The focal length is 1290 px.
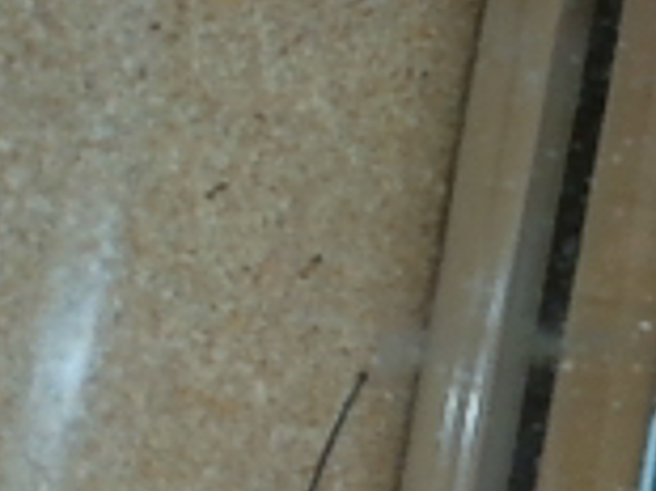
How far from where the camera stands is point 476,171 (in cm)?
19.5

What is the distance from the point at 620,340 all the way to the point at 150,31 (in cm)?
7.6

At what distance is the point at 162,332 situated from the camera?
16.3cm

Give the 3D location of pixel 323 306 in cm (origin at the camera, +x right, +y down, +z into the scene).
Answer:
(-0.1, 0.9, 18.2)

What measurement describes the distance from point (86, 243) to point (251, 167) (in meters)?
0.026

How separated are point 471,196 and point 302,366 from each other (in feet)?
0.123

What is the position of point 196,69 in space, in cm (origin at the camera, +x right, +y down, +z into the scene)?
(-1.6, -2.1, 15.8)

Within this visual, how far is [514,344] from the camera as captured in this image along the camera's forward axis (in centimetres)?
19.0

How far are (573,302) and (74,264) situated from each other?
7.2cm

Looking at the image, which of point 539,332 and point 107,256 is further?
point 539,332

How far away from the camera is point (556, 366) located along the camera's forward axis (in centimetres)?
18.5

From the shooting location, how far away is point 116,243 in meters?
0.155

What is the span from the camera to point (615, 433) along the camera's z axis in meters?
0.177

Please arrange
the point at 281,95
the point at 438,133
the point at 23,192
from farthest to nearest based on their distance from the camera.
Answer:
1. the point at 438,133
2. the point at 281,95
3. the point at 23,192

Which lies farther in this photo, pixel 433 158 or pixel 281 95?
pixel 433 158

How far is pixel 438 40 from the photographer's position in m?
0.188

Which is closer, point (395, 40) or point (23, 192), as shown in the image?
point (23, 192)

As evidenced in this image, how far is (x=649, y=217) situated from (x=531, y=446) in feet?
0.123

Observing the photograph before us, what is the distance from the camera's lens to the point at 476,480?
19.3cm

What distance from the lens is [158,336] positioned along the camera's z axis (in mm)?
163

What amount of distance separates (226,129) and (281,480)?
0.169ft

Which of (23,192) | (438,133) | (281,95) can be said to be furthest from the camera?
(438,133)

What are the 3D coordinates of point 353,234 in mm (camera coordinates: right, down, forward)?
(4, -1, 184)
